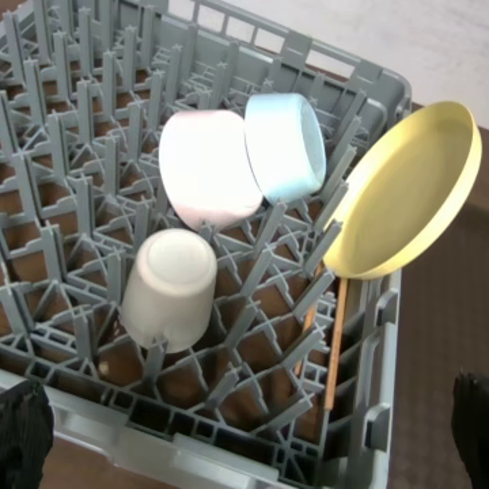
- Distance the end effector must still advance to come level with the yellow plate seen at <412, 177>, in centimetres? Leave out the unit.
= 33.4
- Distance the end effector must still advance to come level with the cup seen at <170, 283>, in centimetres? Leave out the unit.
= 18.6
- Is the cup seen at <170, 283> right of the gripper or left of it?
= left
- Is the yellow plate seen at <412, 177> on the gripper's right or left side?
= right
